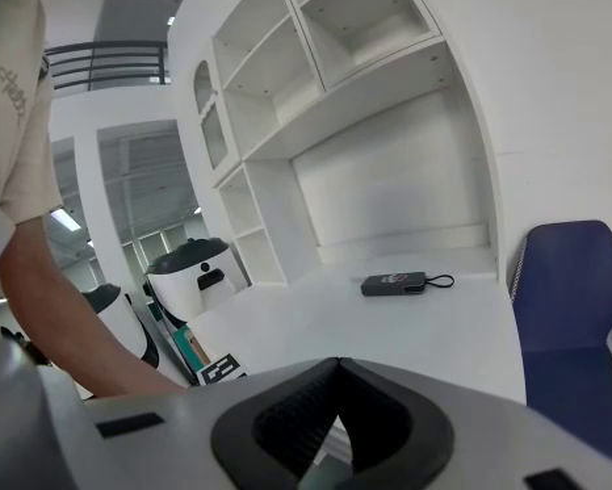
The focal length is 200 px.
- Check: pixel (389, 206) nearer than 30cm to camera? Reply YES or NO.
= NO
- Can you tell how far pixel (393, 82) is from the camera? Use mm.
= 388
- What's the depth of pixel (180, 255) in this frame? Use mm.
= 1073
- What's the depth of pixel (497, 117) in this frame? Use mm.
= 338
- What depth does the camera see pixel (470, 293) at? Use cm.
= 30.6
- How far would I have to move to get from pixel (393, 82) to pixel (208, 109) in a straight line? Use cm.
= 76.4
